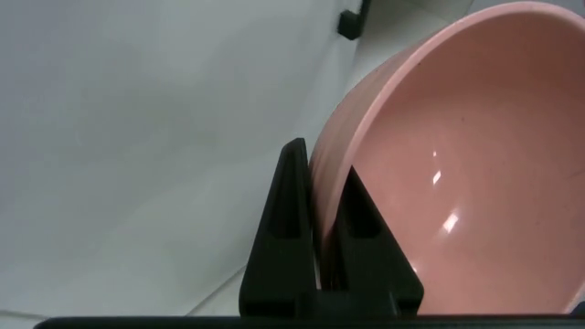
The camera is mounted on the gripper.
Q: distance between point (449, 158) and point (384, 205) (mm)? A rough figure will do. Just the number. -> 43
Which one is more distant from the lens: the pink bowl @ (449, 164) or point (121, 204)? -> point (121, 204)
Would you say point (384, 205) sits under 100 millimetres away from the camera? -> No.
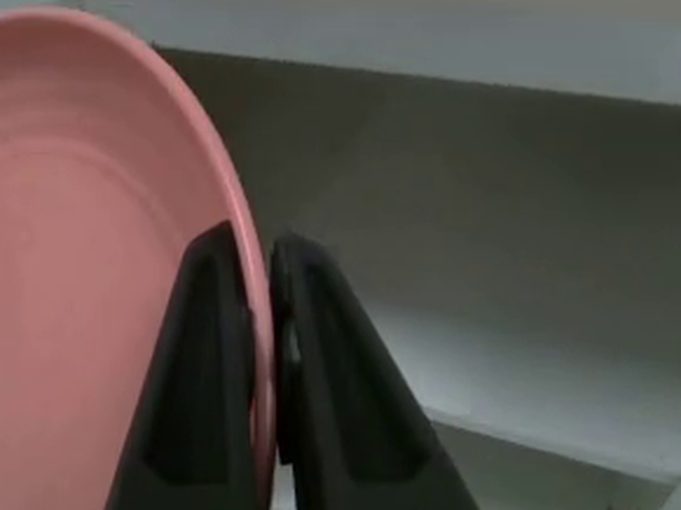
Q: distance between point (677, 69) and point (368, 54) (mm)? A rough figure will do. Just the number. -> 119
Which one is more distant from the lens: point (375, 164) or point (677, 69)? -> point (375, 164)
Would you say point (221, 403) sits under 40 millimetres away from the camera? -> No.
